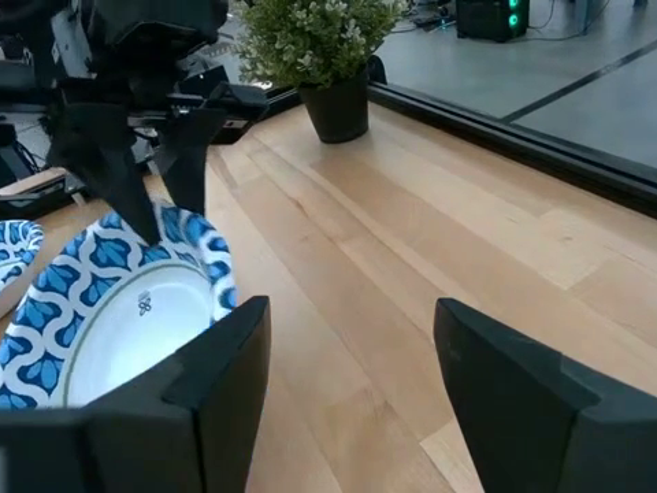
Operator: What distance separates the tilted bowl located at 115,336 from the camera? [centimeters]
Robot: about 29.3 cm
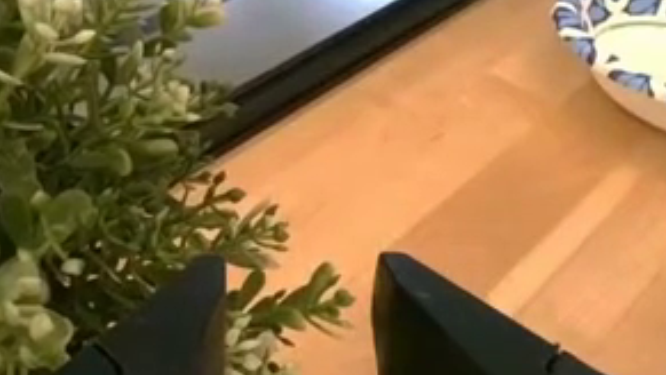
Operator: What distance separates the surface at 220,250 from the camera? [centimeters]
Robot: about 16.0 cm
